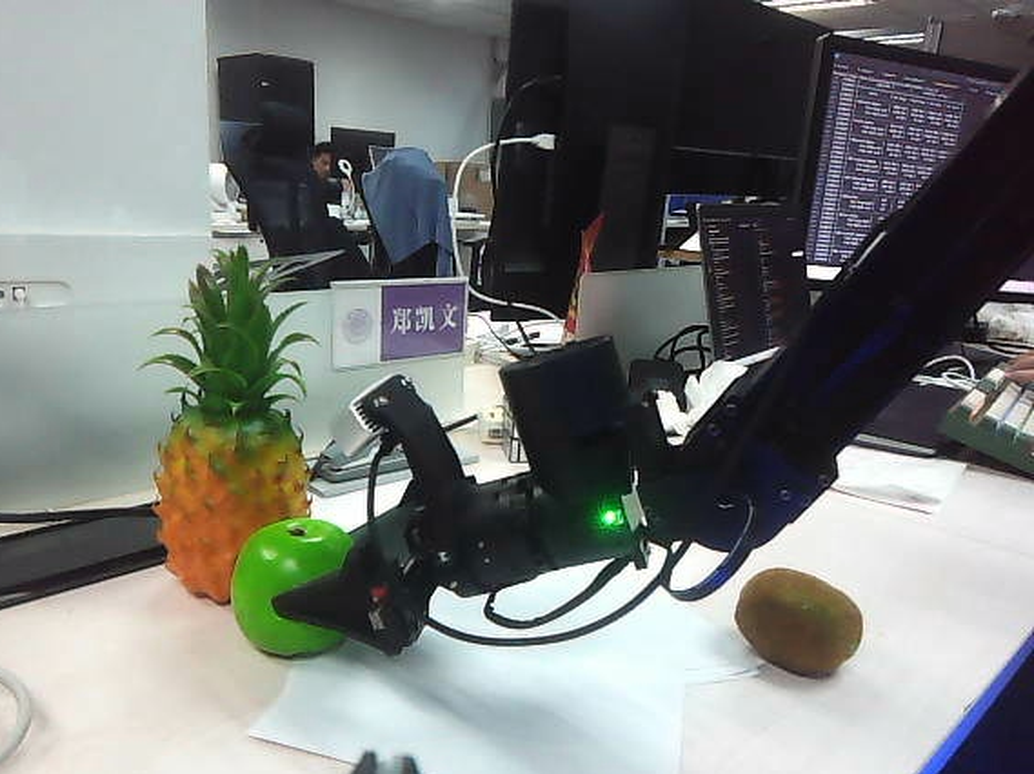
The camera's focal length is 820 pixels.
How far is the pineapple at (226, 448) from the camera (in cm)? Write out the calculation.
Physical size ≈ 22.2 cm
Endpoints: (221, 602), (233, 251)
Apparent size = √((233 − 221)² + (602 − 251)²) = 351 px
Distance from the camera = focal length × physical size / apparent size = 820 × 22.2 / 351 = 51.9 cm
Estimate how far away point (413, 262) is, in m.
3.522
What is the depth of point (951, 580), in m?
0.621
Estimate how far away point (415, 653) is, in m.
0.491
